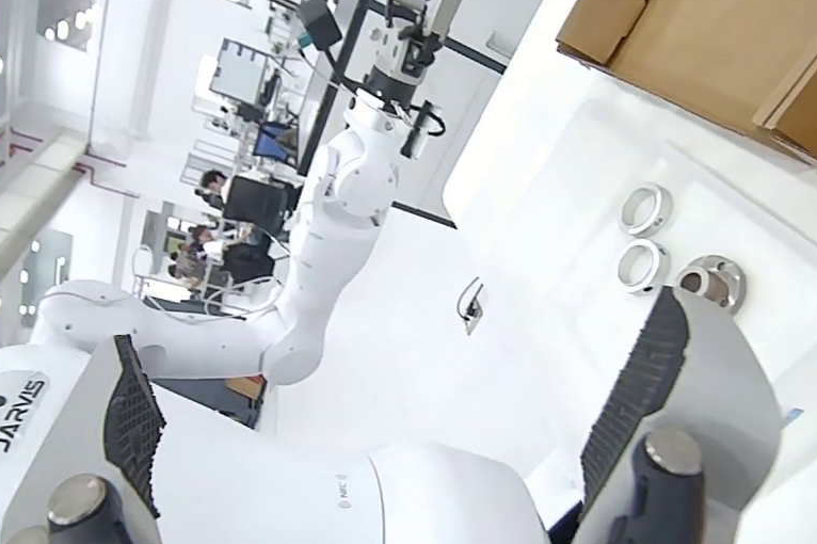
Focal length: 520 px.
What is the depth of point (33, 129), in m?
6.497
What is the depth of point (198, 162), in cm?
653.0
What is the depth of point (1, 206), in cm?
608.6
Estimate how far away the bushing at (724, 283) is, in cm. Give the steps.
Physical size ≈ 4.4 cm
Endpoints: (689, 264), (746, 295)
Size in pixels = √((746 - 689)² + (295 - 264)²) = 65 px
Distance = focal length · physical size / size in pixels = 520 · 4.4 / 65 = 35.2 cm
